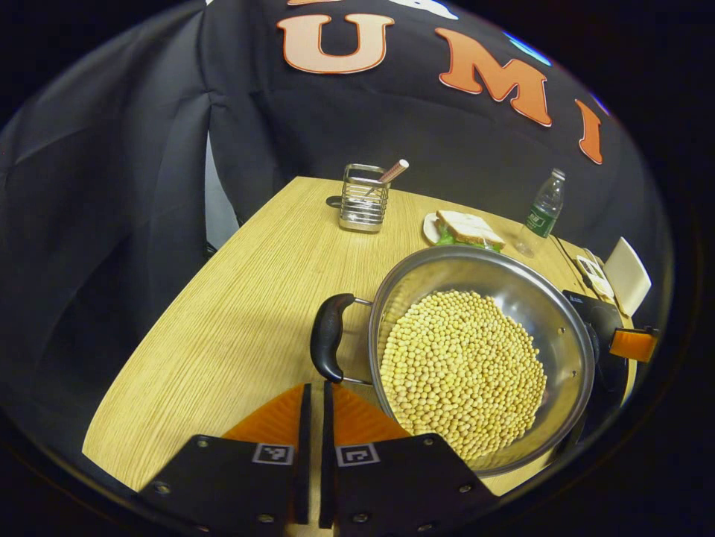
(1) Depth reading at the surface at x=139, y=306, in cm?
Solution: 38.1 centimeters.
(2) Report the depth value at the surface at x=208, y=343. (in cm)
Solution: 17.5 centimeters.
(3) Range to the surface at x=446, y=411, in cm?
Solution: 16.1 centimeters.
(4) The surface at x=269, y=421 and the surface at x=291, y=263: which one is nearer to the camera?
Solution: The surface at x=269, y=421.
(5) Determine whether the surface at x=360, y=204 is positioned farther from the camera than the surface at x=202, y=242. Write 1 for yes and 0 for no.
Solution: 0
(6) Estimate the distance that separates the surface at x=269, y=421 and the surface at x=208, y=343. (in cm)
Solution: 13.5 centimeters.
